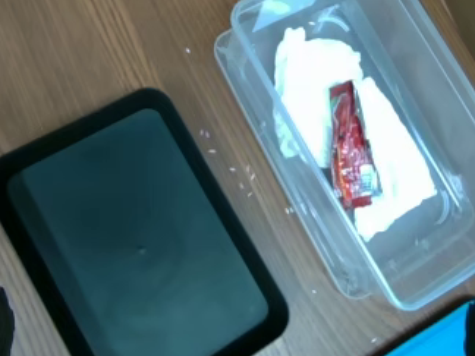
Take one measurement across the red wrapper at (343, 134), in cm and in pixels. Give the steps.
Actual size ≈ 12.8 cm
Edges: (331, 89), (362, 205)
Apparent size = sqrt((362 - 331)^2 + (205 - 89)^2) = 120 px
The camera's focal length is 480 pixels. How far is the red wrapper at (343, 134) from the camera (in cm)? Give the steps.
Depth = focal length * actual size / apparent size = 480 * 12.8 / 120 = 51.2 cm
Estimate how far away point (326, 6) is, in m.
0.551
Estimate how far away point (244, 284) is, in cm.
48.0
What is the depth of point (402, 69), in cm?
54.5
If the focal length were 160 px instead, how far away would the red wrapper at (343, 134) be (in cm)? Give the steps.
Depth = focal length * actual size / apparent size = 160 * 12.8 / 120 = 17.1 cm
